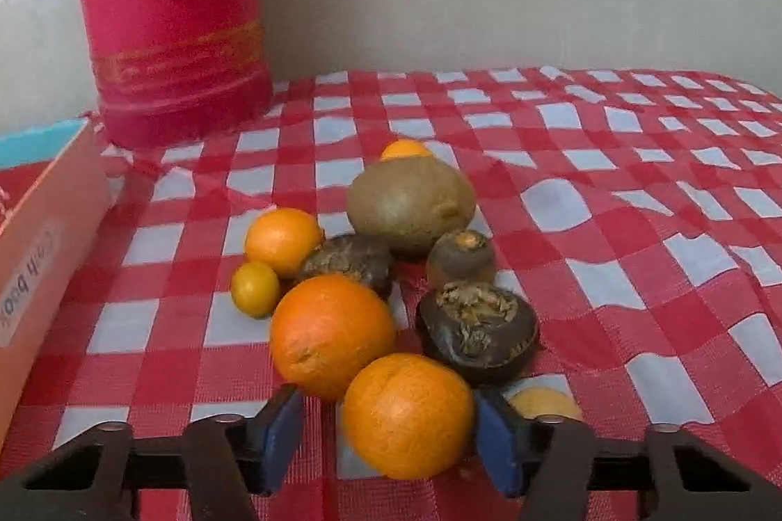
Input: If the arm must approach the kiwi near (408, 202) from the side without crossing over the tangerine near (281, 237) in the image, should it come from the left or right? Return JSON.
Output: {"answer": "right"}
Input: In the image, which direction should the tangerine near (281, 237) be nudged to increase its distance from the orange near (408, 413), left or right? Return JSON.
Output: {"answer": "left"}
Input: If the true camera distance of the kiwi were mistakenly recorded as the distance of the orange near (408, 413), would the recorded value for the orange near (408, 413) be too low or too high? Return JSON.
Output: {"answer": "too high"}
